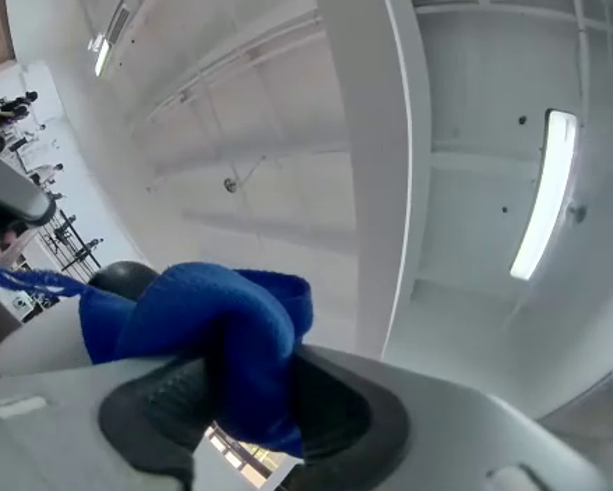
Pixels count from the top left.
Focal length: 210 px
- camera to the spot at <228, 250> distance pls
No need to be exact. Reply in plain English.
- About 462 centimetres.
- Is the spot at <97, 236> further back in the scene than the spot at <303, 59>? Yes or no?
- Yes
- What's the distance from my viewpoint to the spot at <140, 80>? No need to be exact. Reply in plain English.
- Roughly 257 centimetres from the viewpoint.
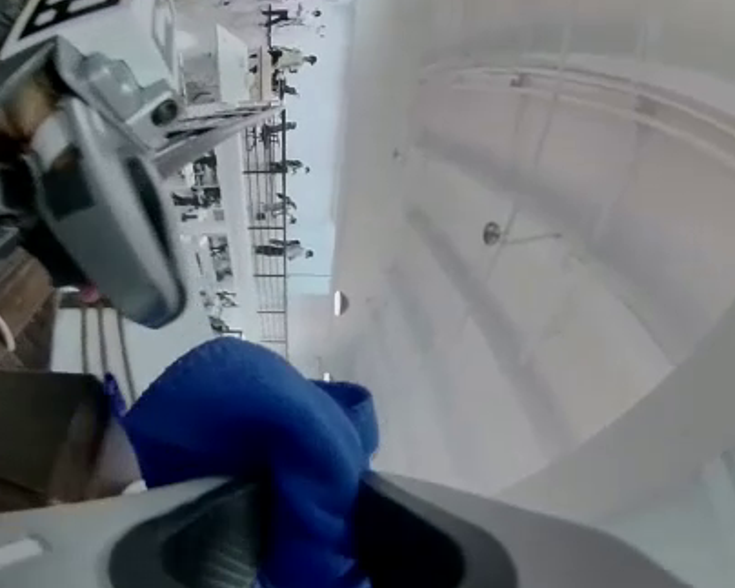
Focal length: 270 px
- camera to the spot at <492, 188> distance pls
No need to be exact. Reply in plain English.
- About 335 centimetres.
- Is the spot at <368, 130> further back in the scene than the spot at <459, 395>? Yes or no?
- Yes
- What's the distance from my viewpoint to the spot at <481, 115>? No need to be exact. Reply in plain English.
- Roughly 345 centimetres from the viewpoint.
